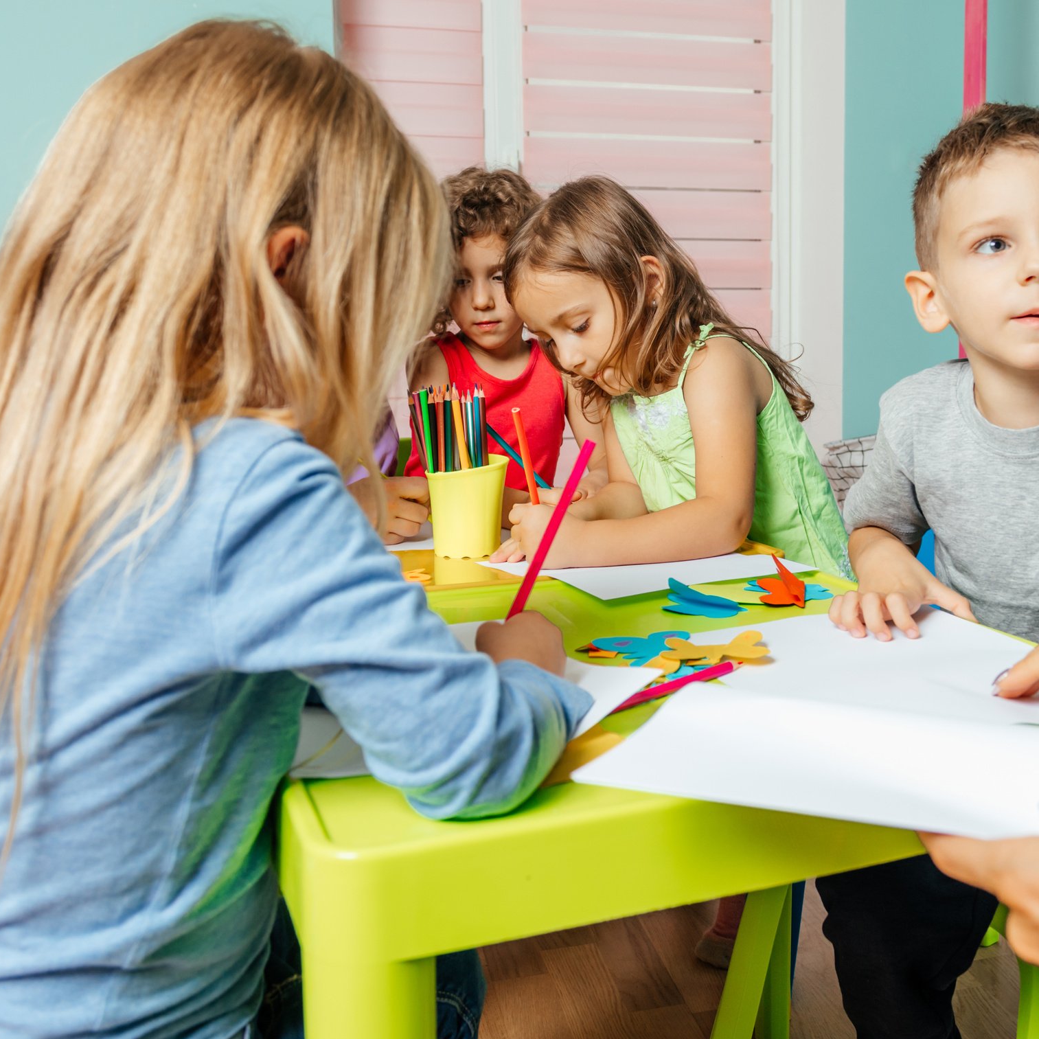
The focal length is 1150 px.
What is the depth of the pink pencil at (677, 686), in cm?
67.5
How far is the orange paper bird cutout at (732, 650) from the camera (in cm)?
73.2
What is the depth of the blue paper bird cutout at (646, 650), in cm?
77.0
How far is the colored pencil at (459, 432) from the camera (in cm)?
114.1
